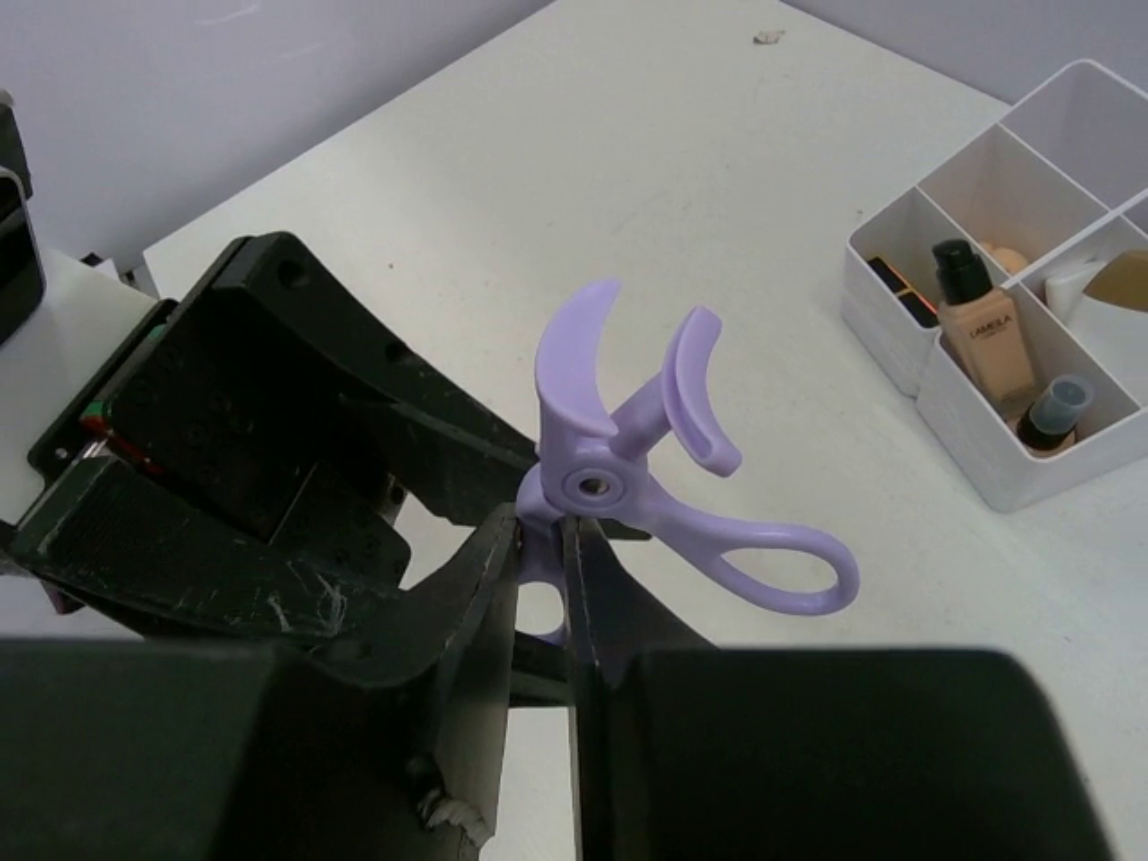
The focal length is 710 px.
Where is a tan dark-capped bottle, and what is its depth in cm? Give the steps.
Location: (978, 314)
Opposite edges: (953, 240), (1012, 417)
Span in the image = sqrt((1012 - 953)^2 + (417 - 240)^2) = 187 px
Physical span: about 10.2 cm
Distance from the camera = focal length * physical span / span in the image = 710 * 10.2 / 187 = 38.7 cm
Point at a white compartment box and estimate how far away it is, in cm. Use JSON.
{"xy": [1050, 187], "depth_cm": 39.8}
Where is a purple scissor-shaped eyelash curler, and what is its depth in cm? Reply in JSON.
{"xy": [592, 474], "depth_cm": 11.9}
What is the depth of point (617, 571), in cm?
10.4
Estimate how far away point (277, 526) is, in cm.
17.2
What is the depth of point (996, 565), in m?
0.399
